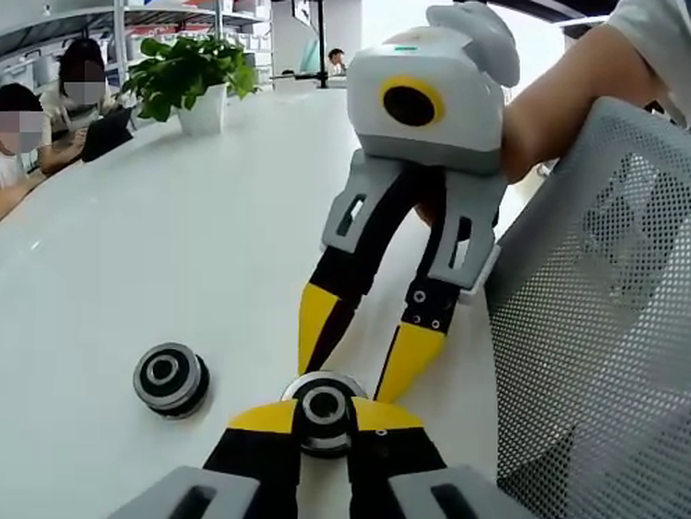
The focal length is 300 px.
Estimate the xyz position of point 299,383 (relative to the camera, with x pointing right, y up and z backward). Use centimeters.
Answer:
(-2.2, -6.0, -13.2)

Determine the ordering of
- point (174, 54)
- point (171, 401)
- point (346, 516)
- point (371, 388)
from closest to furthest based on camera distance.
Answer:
1. point (346, 516)
2. point (171, 401)
3. point (371, 388)
4. point (174, 54)

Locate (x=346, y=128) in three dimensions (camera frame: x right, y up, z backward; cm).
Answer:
(0.4, 28.8, -60.4)

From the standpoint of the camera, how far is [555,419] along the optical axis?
0.386ft

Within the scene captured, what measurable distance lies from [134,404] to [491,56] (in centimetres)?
26.3

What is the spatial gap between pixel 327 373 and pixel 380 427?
5.3 cm

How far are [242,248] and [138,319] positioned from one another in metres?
0.110

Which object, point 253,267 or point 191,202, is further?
point 191,202

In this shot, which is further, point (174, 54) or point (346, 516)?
point (174, 54)

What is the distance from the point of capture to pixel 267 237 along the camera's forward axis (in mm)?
262

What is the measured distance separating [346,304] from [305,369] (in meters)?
0.041

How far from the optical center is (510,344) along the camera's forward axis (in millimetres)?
182

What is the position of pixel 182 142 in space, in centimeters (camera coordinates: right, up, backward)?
(-40.2, 29.5, -61.2)

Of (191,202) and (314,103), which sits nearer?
(191,202)

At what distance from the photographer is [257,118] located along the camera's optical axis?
0.761 meters

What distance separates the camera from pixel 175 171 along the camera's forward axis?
43.2 cm

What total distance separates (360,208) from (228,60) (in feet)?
2.210

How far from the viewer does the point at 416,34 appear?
0.106 m

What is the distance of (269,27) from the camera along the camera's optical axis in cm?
326.7

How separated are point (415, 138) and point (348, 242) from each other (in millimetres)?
63

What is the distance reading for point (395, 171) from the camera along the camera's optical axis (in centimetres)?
15.8

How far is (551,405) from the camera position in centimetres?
12.6

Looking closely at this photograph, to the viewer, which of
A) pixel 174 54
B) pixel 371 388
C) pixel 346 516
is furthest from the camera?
pixel 174 54
